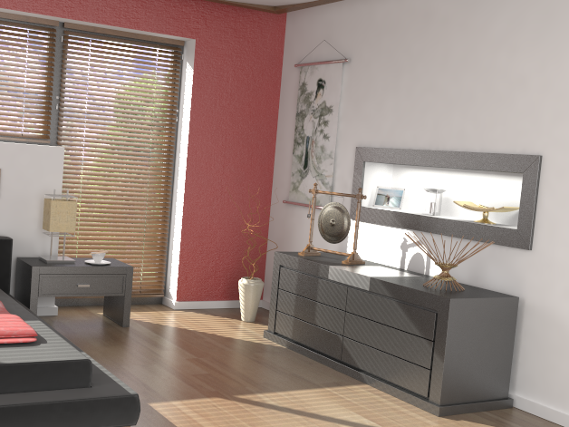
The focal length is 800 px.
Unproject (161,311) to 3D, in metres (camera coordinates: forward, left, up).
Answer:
(6.15, 0.95, -0.76)

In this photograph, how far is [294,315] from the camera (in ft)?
17.4

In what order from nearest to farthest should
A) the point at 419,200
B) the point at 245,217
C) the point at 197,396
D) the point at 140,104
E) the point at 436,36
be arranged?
1. the point at 197,396
2. the point at 436,36
3. the point at 419,200
4. the point at 140,104
5. the point at 245,217

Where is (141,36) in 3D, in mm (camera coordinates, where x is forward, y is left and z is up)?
(6079, 1086, 1343)

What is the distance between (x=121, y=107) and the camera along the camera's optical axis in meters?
6.06

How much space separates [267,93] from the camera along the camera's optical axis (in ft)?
21.5

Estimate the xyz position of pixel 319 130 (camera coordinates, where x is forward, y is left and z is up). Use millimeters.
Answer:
(6083, -260, 628)

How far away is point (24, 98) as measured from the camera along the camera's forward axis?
5.73m

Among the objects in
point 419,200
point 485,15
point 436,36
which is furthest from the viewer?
point 419,200

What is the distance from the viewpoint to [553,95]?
433 centimetres

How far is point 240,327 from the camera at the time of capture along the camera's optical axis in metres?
5.83

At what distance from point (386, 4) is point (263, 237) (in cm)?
216

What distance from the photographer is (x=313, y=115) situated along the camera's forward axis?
615 centimetres

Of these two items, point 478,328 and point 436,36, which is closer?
point 478,328

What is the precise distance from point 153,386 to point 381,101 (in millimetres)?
2526

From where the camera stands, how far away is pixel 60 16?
18.3ft

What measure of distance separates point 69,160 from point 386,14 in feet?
8.20

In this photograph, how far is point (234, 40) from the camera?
20.8ft

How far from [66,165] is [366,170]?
2222mm

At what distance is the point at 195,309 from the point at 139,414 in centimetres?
294

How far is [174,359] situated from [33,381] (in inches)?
59.8

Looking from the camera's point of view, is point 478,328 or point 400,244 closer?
point 478,328

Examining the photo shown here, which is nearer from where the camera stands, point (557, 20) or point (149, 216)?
point (557, 20)
